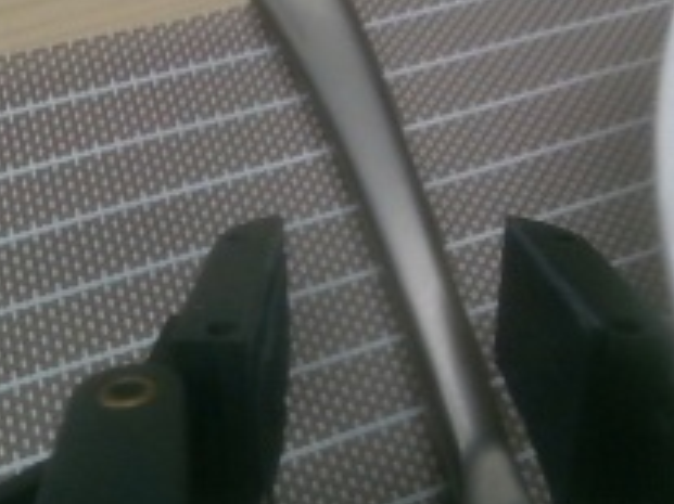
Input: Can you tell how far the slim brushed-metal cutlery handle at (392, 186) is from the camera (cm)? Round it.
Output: 13 cm
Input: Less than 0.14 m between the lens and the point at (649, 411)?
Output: yes
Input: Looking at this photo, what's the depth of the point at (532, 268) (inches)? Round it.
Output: 3 in
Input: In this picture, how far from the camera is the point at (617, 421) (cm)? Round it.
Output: 7 cm
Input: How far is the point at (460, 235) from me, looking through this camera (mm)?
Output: 129 mm
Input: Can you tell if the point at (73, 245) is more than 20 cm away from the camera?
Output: no
